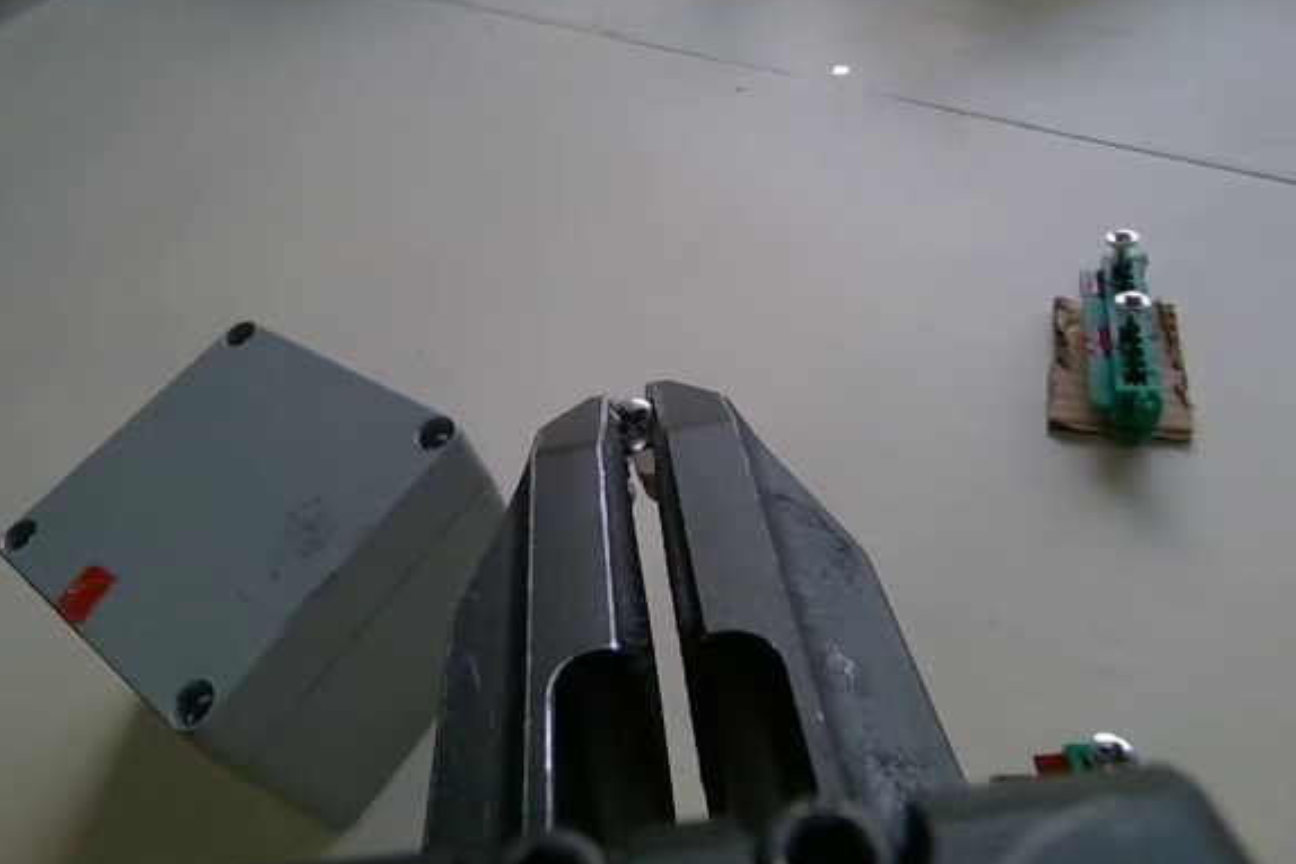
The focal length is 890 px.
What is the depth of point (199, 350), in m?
0.287
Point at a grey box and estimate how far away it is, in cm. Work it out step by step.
Position in the image: (265, 553)
Edge pixels: (150, 705), (441, 415)
Span in the image = sqrt((441 - 150)**2 + (705 - 415)**2) = 411 px
Physical span ~ 6.8 cm
Distance = focal length * physical span / span in the image = 890 * 6.8 / 411 = 14.7 cm
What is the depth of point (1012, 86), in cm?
29.0
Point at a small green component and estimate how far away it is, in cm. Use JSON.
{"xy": [1123, 357], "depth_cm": 19.8}
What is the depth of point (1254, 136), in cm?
25.3
